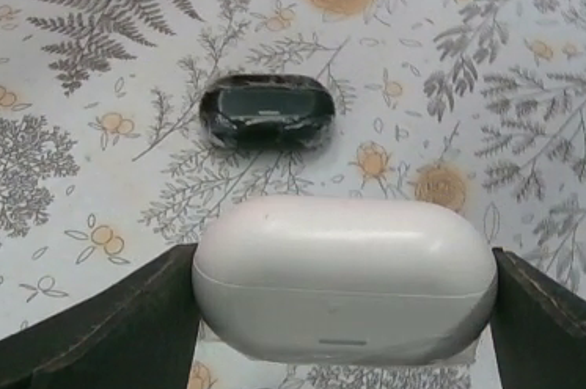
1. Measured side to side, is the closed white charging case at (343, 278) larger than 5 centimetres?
No.
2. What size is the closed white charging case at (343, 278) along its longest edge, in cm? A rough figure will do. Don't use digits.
Six centimetres.
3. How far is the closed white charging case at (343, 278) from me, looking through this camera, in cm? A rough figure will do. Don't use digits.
Twelve centimetres.
